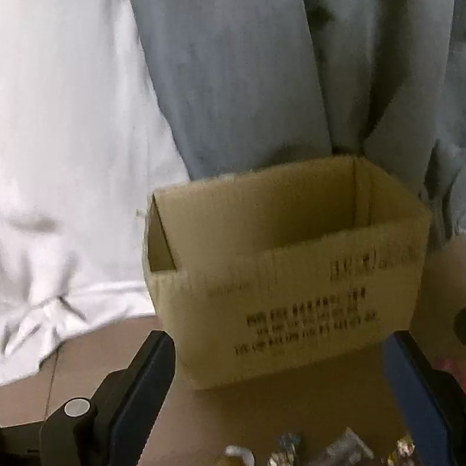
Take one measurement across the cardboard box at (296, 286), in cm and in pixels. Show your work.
Real span ~ 20.1 cm
Edges: (271, 168), (313, 361)
Span in the image = sqrt((313 - 271)**2 + (361 - 168)**2) = 198 px
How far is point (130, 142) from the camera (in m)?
0.30
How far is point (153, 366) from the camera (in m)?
0.09
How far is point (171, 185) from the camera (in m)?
0.36
